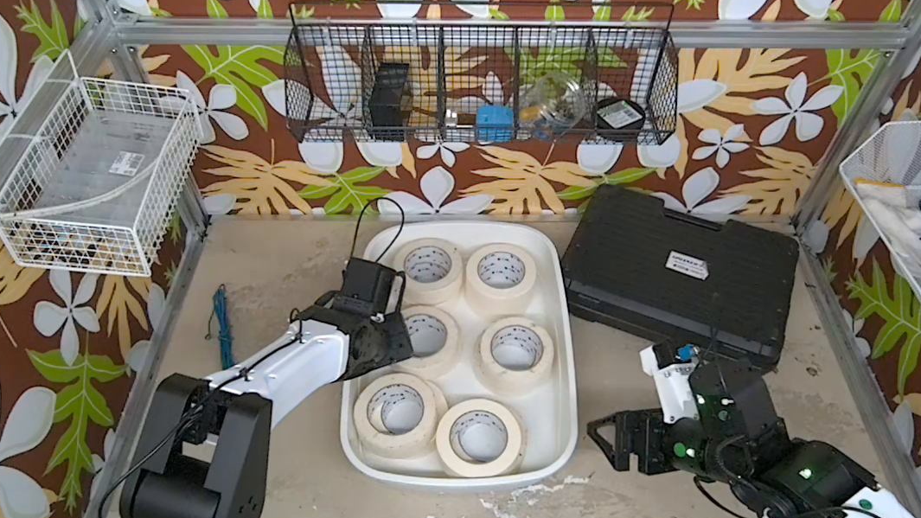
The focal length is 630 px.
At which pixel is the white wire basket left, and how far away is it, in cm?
(85, 167), 80.5 cm
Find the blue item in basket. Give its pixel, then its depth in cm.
(495, 123), 96.9 cm
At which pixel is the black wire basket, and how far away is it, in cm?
(379, 84), 101.5 cm
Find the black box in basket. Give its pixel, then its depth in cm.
(389, 85), 101.8 cm
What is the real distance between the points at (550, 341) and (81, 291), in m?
0.690
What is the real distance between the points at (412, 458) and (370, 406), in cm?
9.7
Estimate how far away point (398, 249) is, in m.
1.102
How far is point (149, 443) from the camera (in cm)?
49.5
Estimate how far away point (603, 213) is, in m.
1.157
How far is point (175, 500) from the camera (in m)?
0.487
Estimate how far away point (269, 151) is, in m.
1.165
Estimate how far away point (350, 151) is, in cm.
115.8
